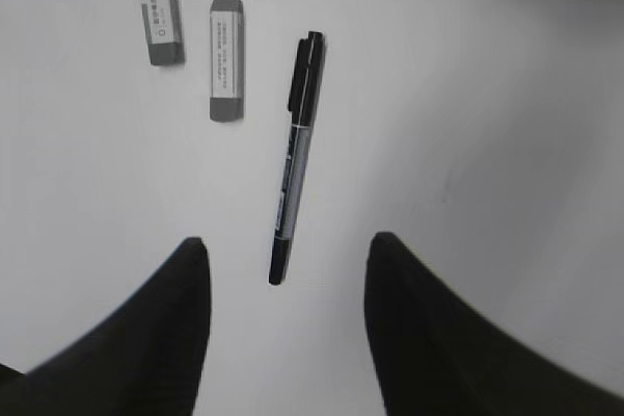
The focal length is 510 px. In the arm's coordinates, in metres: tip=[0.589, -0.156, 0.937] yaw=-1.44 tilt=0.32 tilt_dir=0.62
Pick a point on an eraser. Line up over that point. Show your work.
Eraser: pixel (225, 105)
Going straight down, the gripper lands at: (328, 170)
Gap right in the picture ~ -0.055 m
Gap up in the picture ~ 0.036 m
Picture right, in the arm's axes = (cos(yaw), sin(yaw)) = (cos(-1.44), sin(-1.44)) = (0.130, -0.991)
Picture up, in the arm's axes = (-sin(yaw), cos(yaw)) = (0.991, 0.130)
Move = gap right * picture right + gap up * picture up = -0.055 * (0.130, -0.991) + 0.036 * (0.991, 0.130) = (0.029, 0.059) m
Goal = tip + move = (0.589, -0.156) + (0.029, 0.059) = (0.618, -0.097) m
Length of the move = sqrt(0.029**2 + 0.059**2) = 0.066 m
Lined up before moving (within 0.02 m)? 0.066 >= 0.02, so no
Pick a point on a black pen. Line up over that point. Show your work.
Black pen: pixel (310, 48)
Going straight down, the gripper lands at: (328, 170)
Gap right in the picture ~ -0.009 m
Gap up in the picture ~ 0.066 m
Picture right, in the arm's axes = (cos(yaw), sin(yaw)) = (cos(-1.44), sin(-1.44)) = (0.130, -0.991)
Picture up, in the arm's axes = (-sin(yaw), cos(yaw)) = (0.991, 0.130)
Move = gap right * picture right + gap up * picture up = -0.009 * (0.130, -0.991) + 0.066 * (0.991, 0.130) = (0.064, 0.017) m
Goal = tip + move = (0.589, -0.156) + (0.064, 0.017) = (0.653, -0.139) m
Length of the move = sqrt(0.064**2 + 0.017**2) = 0.066 m
Lined up before moving (within 0.02 m)? 0.066 >= 0.02, so no
